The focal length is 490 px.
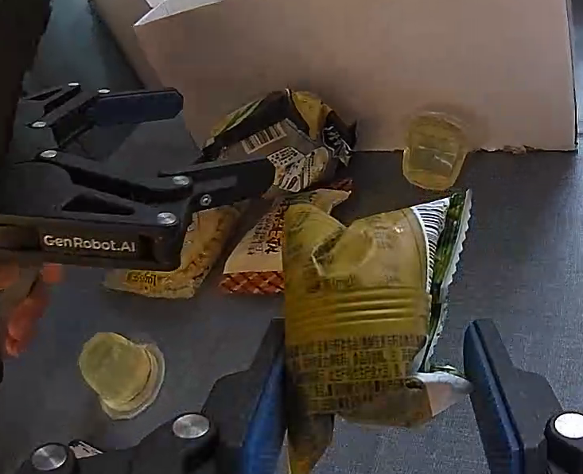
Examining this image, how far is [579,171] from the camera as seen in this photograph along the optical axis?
229 mm

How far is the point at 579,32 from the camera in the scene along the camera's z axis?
323 mm

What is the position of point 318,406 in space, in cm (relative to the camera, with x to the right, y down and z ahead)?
(0.5, 3.6, 9.9)

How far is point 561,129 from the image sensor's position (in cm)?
23.3

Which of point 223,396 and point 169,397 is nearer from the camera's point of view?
point 223,396

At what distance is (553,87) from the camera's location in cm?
21.7

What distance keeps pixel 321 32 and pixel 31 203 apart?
17.8 centimetres

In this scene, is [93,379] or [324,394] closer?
[324,394]

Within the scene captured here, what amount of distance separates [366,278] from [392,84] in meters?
0.191

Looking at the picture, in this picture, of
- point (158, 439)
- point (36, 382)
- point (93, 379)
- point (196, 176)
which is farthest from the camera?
point (36, 382)

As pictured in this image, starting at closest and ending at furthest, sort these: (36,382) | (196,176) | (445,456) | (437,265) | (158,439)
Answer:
(158,439)
(437,265)
(445,456)
(196,176)
(36,382)

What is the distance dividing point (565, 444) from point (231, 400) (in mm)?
60

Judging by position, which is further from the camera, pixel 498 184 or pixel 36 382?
pixel 36 382

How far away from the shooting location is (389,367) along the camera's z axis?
0.310ft

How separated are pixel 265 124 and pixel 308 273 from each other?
156mm

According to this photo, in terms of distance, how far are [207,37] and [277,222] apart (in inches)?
5.12

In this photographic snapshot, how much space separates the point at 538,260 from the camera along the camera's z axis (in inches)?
8.10

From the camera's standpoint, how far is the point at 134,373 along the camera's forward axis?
24.5 cm

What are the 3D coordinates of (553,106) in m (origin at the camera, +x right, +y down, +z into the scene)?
(0.136, -0.069, 0.225)

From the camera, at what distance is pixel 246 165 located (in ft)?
0.672

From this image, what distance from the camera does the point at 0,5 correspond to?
124 millimetres

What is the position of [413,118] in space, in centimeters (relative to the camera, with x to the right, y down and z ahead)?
(7.0, -6.9, 27.3)
